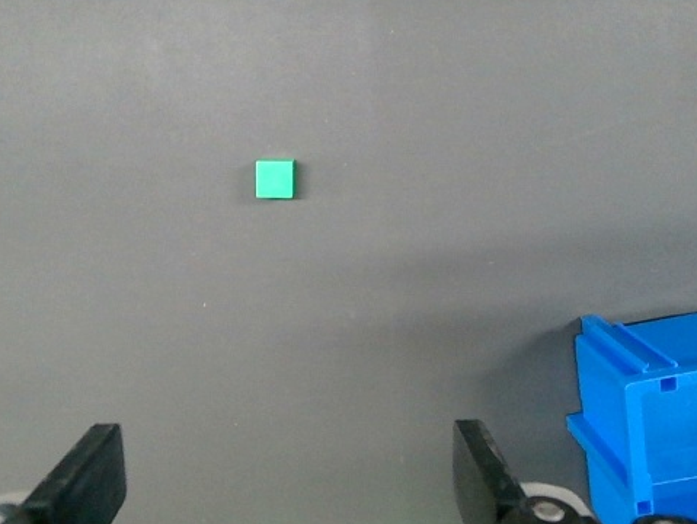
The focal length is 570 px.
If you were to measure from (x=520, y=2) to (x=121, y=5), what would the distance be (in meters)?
0.384

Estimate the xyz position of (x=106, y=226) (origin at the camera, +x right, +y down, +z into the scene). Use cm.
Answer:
(-25.4, -3.7, 58.1)

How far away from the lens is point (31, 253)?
0.586 m

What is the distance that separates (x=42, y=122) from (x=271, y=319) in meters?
0.309

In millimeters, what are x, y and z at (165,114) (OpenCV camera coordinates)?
(-184, -148, 554)

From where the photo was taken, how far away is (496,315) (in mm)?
617

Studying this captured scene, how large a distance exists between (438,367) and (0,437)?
1.673 feet

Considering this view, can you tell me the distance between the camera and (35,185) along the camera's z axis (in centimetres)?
56.8

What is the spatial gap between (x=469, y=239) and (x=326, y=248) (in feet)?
0.490

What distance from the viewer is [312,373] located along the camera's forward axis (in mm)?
629

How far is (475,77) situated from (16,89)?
45.7cm

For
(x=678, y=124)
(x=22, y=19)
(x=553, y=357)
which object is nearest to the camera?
(x=22, y=19)

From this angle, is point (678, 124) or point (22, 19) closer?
point (22, 19)

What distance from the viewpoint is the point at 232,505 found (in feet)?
2.195

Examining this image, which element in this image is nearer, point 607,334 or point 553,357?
point 607,334

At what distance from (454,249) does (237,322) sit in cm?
24.5

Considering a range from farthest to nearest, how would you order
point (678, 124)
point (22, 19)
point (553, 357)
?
point (553, 357)
point (678, 124)
point (22, 19)

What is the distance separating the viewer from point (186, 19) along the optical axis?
1.748 feet

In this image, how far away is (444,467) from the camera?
2.172 ft

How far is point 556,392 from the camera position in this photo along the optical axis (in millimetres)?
641

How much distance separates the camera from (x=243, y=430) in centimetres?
64.4

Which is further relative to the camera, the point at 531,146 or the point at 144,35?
the point at 531,146

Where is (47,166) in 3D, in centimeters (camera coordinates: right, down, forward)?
(-31.0, -9.8, 56.3)
